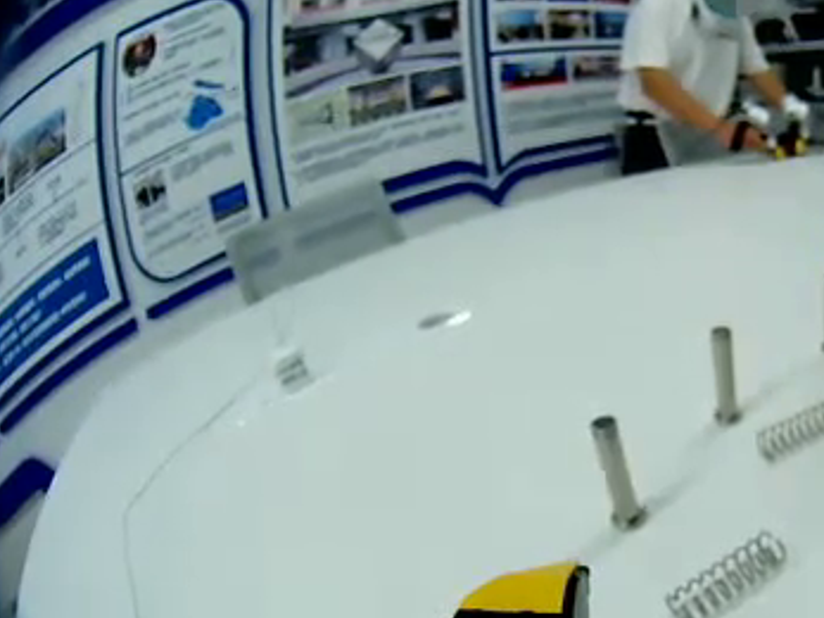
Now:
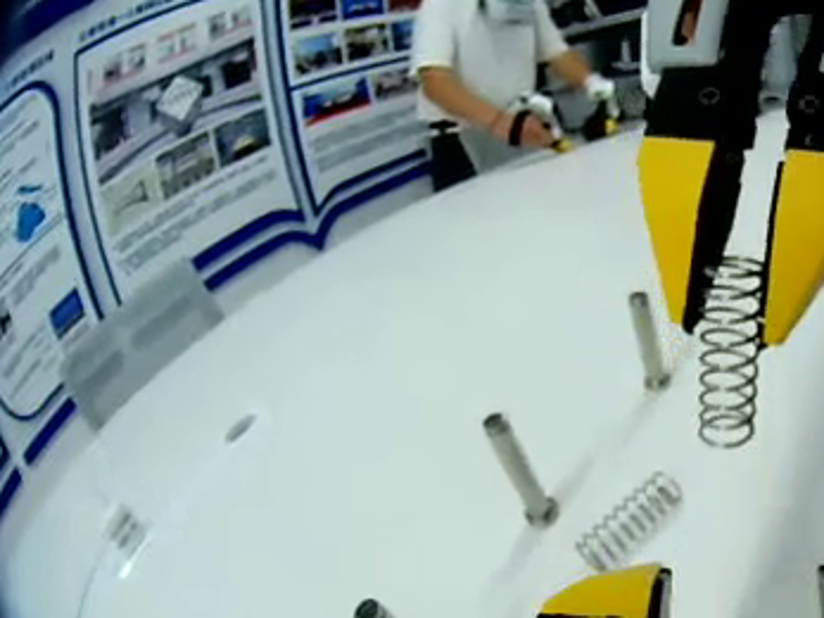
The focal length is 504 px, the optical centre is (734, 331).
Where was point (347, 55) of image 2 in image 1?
[549, 34]
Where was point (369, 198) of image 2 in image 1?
[553, 168]
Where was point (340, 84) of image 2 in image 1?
[540, 58]
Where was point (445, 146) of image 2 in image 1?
[641, 135]
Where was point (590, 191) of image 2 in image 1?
[781, 200]
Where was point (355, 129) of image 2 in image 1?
[548, 103]
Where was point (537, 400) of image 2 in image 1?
hidden
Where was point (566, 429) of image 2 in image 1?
[754, 365]
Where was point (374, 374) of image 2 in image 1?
[579, 302]
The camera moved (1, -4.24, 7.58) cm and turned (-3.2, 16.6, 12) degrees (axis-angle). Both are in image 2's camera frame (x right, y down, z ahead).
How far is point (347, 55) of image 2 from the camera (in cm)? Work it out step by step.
Match in image 1: (549, 34)
Lens distortion: too large to triangulate
Depth by eye ≈ 148.0 cm
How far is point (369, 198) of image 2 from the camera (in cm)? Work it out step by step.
Match in image 1: (553, 168)
Lens distortion: too large to triangulate
Depth by eye ≈ 179.8 cm
